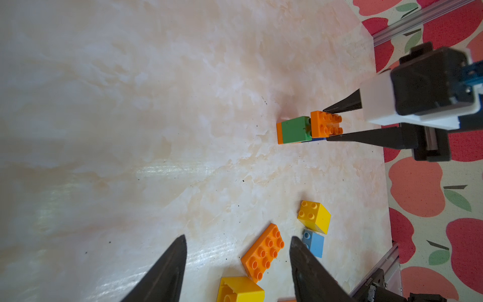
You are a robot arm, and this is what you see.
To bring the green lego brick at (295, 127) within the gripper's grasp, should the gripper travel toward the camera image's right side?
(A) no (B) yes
B
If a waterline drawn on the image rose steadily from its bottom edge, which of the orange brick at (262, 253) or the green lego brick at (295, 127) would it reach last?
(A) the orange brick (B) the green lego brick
B
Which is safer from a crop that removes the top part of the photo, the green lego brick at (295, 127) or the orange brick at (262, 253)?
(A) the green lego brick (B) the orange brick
B
